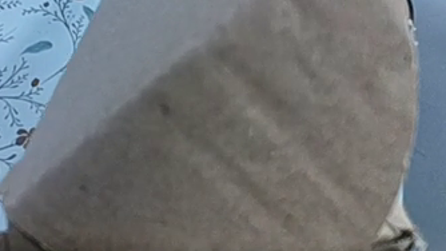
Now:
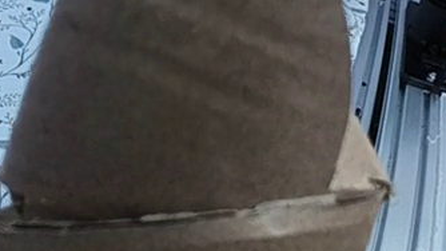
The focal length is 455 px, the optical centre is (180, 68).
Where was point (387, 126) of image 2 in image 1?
hidden
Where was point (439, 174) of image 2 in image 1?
hidden
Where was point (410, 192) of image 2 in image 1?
hidden
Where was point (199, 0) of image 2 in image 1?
moved
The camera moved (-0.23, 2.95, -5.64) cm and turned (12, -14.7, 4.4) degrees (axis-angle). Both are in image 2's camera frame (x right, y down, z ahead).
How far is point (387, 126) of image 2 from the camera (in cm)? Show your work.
Match in image 1: hidden, so can't triangulate
Depth ≈ 40.5 cm
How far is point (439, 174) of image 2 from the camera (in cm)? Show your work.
Match in image 1: hidden, so can't triangulate
Depth ≈ 35.1 cm
